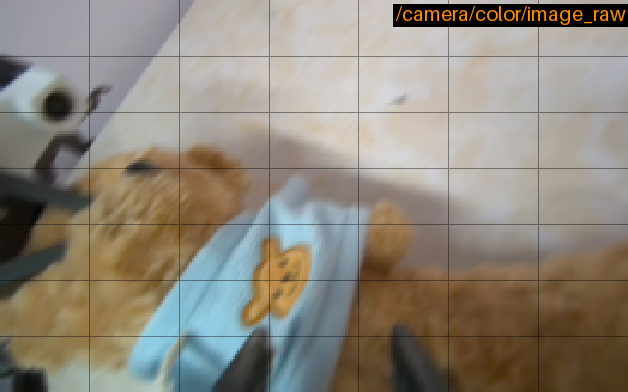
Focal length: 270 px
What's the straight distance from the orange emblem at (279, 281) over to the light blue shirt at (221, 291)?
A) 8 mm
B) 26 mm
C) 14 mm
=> B
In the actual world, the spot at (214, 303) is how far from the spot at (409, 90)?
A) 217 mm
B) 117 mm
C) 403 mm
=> A
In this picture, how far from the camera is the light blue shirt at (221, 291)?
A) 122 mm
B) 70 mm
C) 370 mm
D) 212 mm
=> A
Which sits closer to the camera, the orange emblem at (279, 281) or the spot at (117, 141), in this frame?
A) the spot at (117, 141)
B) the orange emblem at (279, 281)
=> B
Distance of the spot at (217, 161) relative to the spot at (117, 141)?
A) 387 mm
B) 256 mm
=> A
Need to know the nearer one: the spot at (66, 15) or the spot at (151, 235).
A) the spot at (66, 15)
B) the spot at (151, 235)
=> B
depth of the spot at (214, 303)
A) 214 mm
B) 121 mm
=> B
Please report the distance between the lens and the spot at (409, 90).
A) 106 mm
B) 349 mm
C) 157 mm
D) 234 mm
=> D
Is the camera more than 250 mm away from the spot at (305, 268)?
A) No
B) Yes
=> A
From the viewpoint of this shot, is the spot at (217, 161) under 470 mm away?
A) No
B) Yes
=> B
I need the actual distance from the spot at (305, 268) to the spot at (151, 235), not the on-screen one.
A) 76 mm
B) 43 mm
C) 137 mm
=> A
